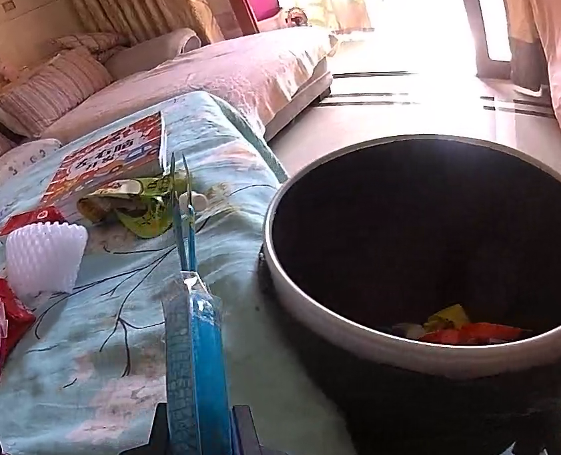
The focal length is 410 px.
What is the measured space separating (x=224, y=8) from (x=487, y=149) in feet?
8.873

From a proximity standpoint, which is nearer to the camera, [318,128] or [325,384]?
[325,384]

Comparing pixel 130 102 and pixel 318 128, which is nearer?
pixel 130 102

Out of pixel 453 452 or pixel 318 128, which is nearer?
pixel 453 452

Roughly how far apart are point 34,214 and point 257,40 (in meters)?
1.721

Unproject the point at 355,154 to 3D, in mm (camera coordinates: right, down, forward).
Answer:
(55, -54, 294)

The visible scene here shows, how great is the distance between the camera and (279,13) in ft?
10.489

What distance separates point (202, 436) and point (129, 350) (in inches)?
6.69

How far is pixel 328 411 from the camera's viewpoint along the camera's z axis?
0.539ft

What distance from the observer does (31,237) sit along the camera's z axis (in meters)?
0.280

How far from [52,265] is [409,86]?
2052mm

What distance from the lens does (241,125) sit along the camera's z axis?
775 millimetres

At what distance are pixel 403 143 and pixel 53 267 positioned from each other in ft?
0.933

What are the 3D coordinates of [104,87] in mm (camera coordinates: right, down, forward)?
(-1018, -904, 2259)

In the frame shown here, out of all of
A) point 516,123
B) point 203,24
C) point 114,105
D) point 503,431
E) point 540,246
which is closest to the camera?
point 503,431

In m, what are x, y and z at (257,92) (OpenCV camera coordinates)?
(-0.067, -0.491, 1.440)

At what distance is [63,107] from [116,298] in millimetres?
2163

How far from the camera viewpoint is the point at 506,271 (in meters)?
0.286

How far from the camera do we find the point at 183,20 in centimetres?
230.8

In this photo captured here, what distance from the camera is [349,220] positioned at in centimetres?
30.2

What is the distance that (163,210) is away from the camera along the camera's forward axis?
0.346 metres

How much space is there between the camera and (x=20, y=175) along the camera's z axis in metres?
0.702

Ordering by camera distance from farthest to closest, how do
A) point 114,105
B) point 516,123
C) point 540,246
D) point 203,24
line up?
point 203,24
point 114,105
point 516,123
point 540,246
